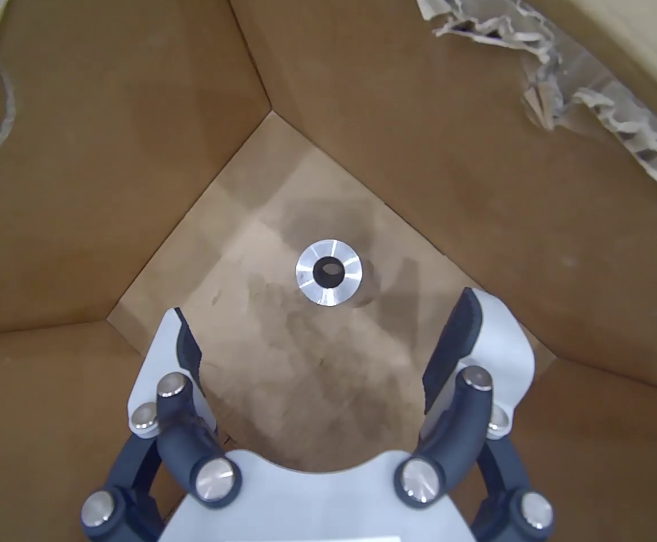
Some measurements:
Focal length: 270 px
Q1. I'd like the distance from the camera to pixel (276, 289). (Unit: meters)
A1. 0.211 meters

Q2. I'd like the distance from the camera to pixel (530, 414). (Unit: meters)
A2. 0.177 meters

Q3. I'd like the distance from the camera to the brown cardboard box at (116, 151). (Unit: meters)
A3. 0.139 meters

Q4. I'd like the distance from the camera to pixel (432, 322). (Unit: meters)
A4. 0.202 meters

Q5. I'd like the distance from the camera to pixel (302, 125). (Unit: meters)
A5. 0.199 meters

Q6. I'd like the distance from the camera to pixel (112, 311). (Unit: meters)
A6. 0.219 meters

